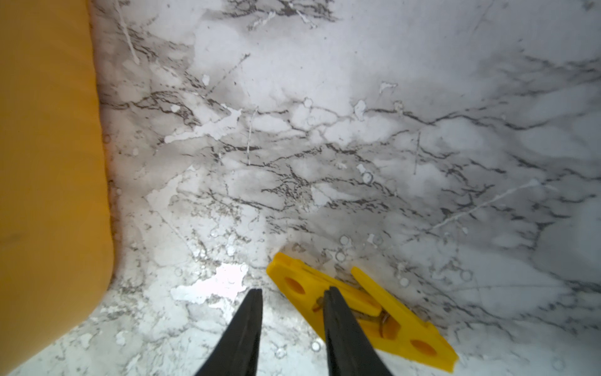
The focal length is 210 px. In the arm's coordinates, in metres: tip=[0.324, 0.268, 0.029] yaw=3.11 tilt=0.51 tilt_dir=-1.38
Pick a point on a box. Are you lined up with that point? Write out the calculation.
Box: pixel (49, 163)
Spot straight below the gripper: (296, 291)
Error right in the image ≈ -0.105 m
Error up in the image ≈ 0.058 m
Image right, in the arm's axes = (cos(yaw), sin(yaw)) = (cos(3.11), sin(3.11)) = (-1.000, 0.032)
Image up, in the arm's axes = (-sin(yaw), cos(yaw)) = (-0.032, -1.000)
Move = error right · image right + error up · image up = -0.105 · (-1.000, 0.032) + 0.058 · (-0.032, -1.000) = (0.103, -0.061) m
Goal = tip + move = (0.324, 0.268) + (0.103, -0.061) = (0.427, 0.207) m
Distance to move = √(0.103² + (-0.061)²) = 0.120 m
Lined up (within 0.02 m)? 0.120 ≥ 0.02, so no
